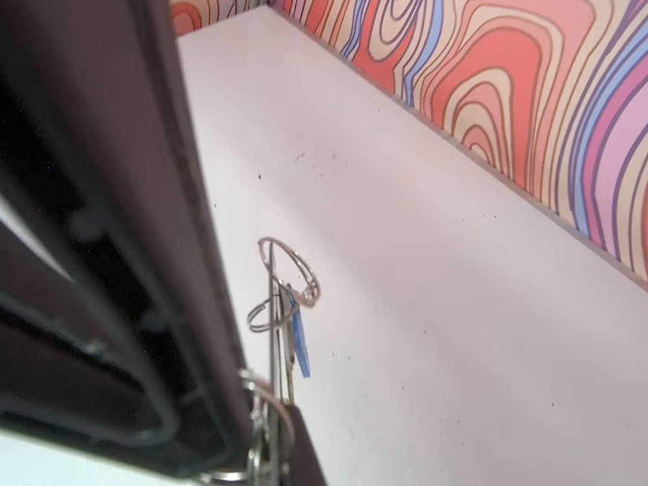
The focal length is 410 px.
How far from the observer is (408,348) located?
452 millimetres

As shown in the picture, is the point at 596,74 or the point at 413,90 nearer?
the point at 596,74

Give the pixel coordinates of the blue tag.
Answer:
(301, 347)

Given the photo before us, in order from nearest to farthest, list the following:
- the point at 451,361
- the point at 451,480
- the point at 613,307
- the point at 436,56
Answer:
the point at 451,480
the point at 451,361
the point at 613,307
the point at 436,56

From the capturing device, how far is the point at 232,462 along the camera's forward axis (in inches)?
2.74

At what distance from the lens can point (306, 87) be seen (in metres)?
0.63

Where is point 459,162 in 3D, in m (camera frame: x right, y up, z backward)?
(0.187, 0.112, -0.616)

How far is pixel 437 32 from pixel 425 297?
0.37 m

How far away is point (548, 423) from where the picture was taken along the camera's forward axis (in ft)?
1.48

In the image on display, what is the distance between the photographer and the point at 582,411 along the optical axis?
0.47 meters

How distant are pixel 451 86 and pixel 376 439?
474 millimetres

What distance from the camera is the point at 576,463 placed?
0.44 meters

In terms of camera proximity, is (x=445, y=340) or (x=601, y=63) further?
(x=601, y=63)

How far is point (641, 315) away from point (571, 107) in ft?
0.79

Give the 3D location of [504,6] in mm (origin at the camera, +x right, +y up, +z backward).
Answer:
(224, 284, -536)

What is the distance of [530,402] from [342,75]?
48.7 centimetres

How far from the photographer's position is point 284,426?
8.8 centimetres

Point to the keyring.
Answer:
[268, 326]

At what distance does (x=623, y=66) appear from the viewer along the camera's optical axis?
0.50m
